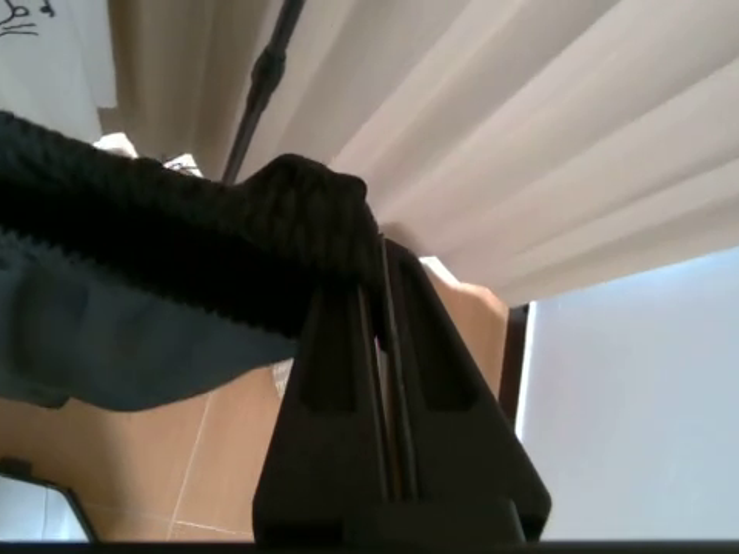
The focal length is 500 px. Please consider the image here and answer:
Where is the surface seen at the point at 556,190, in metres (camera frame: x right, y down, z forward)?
(0.372, -0.174, 1.038)

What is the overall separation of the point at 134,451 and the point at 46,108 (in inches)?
29.45

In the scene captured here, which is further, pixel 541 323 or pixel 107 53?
pixel 541 323

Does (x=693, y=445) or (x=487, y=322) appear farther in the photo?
(x=487, y=322)

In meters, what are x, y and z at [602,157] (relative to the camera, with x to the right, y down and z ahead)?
(0.408, -0.210, 0.914)

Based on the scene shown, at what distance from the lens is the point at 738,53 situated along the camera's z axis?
26.32 inches

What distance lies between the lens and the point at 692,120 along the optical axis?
79.1cm

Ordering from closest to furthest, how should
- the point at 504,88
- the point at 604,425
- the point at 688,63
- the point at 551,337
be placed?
the point at 688,63, the point at 504,88, the point at 604,425, the point at 551,337

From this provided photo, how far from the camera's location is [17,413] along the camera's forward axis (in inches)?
40.28

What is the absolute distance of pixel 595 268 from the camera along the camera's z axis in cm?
129.6

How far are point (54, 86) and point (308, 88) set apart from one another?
443 mm

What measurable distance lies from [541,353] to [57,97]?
131.3 cm

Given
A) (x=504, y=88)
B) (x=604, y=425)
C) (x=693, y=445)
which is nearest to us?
(x=504, y=88)

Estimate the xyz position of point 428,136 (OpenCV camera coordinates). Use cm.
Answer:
(11.1, -26.8, 97.1)

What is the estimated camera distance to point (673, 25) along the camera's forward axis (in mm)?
648

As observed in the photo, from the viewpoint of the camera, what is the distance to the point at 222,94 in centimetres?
100.1

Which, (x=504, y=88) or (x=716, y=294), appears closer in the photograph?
(x=504, y=88)

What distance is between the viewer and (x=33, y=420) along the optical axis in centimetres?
103.7

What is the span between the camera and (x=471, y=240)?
1.347 m

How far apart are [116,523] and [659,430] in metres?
1.173

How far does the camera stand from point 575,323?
1397 millimetres

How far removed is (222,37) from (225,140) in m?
0.267

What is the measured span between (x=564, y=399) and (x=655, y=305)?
32.6cm
